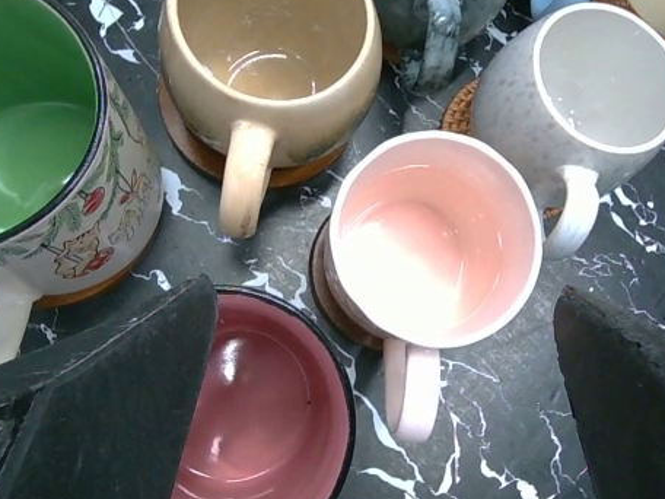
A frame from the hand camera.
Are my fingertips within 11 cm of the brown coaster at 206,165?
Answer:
no
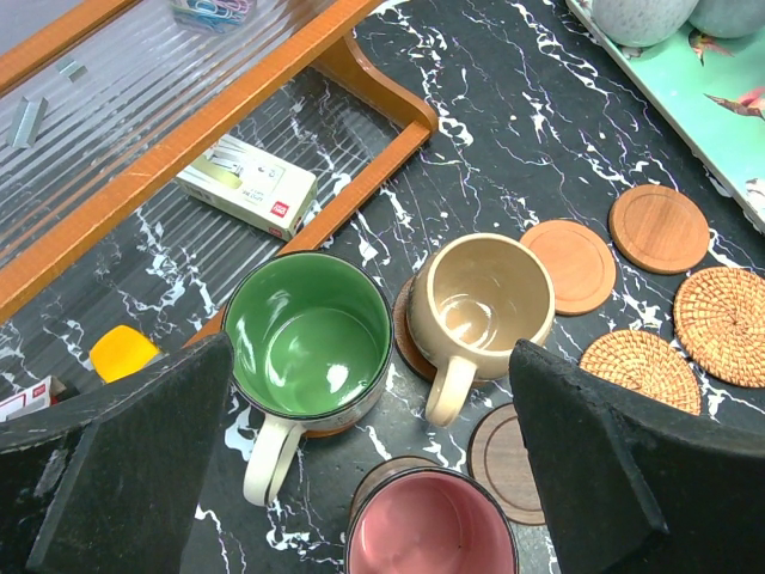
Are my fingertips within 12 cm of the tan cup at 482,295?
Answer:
no
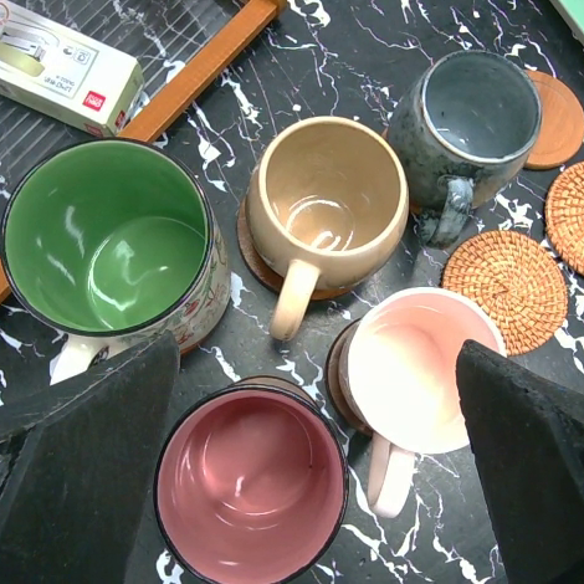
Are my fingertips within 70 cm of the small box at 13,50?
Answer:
yes
